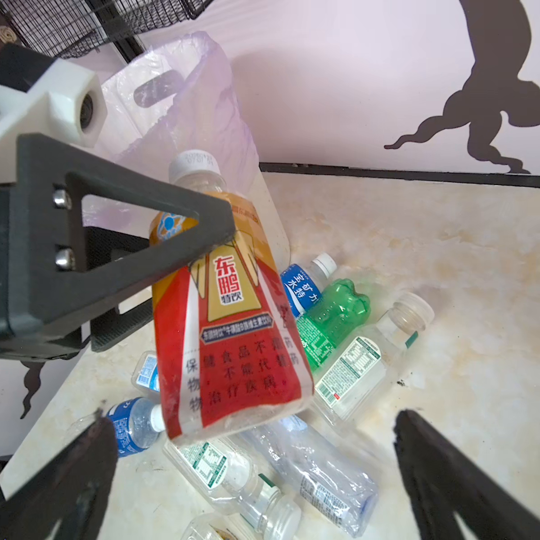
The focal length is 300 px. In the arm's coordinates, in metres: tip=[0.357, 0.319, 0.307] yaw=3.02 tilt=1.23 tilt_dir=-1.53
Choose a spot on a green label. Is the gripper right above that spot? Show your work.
Green label: at (320, 345)
Spot straight below the gripper: (372, 501)
Gap right in the picture ≈ -0.021 m
Gap up in the picture ≈ 0.134 m
Picture right, in the arm's axes = (cos(yaw), sin(yaw)) = (cos(3.02), sin(3.02)) = (-0.993, 0.121)
Picture up, in the arm's axes = (-sin(yaw), cos(yaw)) = (-0.121, -0.993)
Move = gap right × picture right + gap up × picture up = -0.021 × (-0.993, 0.121) + 0.134 × (-0.121, -0.993) = (0.005, -0.136) m
Target = tip + move = (0.357, 0.319) + (0.005, -0.136) = (0.362, 0.183) m
Distance to move = √(0.005² + (-0.136)²) = 0.136 m
Lined up (within 0.02 m)? 0.136 ≥ 0.02, so no
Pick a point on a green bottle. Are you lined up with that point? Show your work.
Green bottle: at (341, 312)
Spot straight below the gripper: (372, 501)
Gap right in the picture ≈ 0.011 m, ignoring height (the point only appears left of the landing spot because of the viewpoint)
Gap up in the picture ≈ 0.168 m
Picture right, in the arm's axes = (cos(yaw), sin(yaw)) = (cos(3.02), sin(3.02)) = (-0.993, 0.121)
Picture up, in the arm's axes = (-sin(yaw), cos(yaw)) = (-0.121, -0.993)
Move = gap right × picture right + gap up × picture up = 0.011 × (-0.993, 0.121) + 0.168 × (-0.121, -0.993) = (-0.031, -0.165) m
Target = tip + move = (0.357, 0.319) + (-0.031, -0.165) = (0.326, 0.154) m
Distance to move = √((-0.031)² + (-0.165)²) = 0.168 m
Lined up (within 0.02 m)? 0.168 ≥ 0.02, so no
